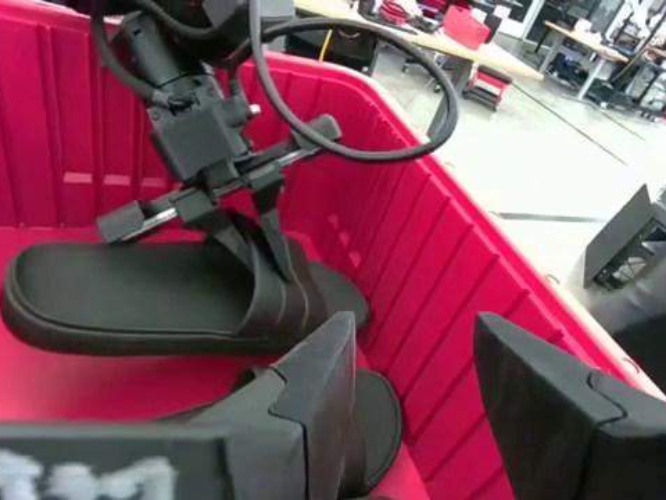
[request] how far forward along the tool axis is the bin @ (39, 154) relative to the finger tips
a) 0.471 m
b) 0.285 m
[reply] b
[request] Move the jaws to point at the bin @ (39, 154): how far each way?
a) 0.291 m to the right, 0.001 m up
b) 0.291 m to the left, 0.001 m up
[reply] b
